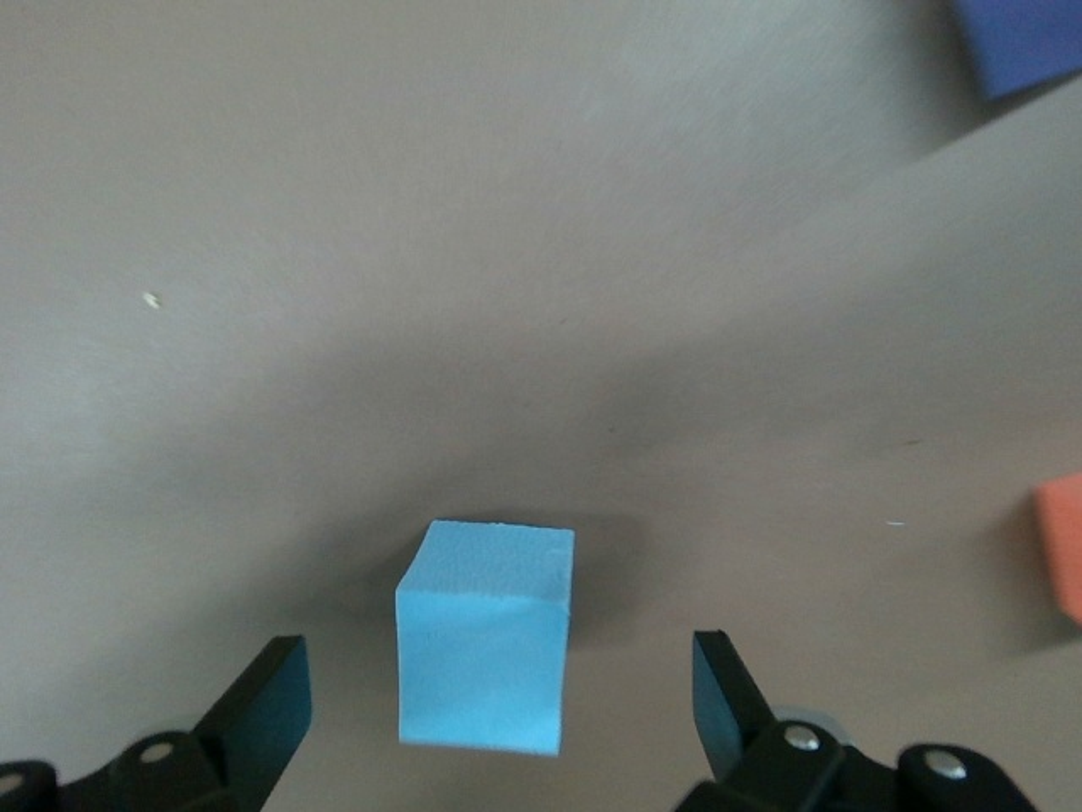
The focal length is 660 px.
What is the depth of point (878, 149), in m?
0.22
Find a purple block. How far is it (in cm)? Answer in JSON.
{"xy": [1021, 38], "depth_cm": 19.6}
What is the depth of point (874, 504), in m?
0.26
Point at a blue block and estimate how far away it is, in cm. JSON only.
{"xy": [486, 636], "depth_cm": 20.3}
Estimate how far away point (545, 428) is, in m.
0.26
